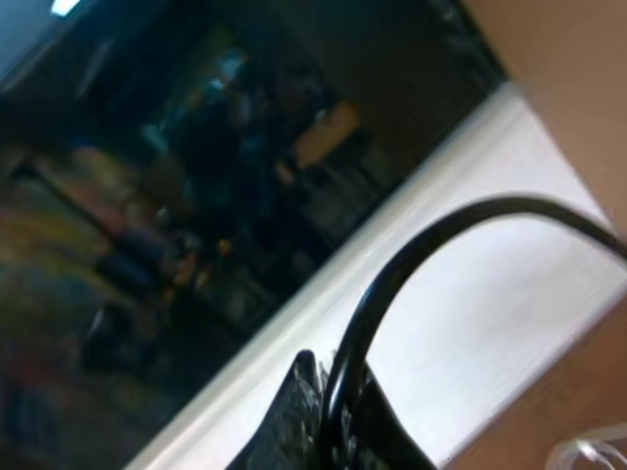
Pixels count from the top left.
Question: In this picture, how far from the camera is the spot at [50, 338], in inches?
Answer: 65.3 inches, roughly.

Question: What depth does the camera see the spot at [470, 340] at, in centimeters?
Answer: About 64.1 centimeters.

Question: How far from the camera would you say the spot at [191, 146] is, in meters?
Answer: Looks like 1.689 meters.

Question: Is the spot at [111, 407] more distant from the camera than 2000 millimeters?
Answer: no

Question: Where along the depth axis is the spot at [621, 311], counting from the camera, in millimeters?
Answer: The spot at [621, 311] sits about 658 millimeters away.

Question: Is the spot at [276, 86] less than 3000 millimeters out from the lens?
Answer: yes

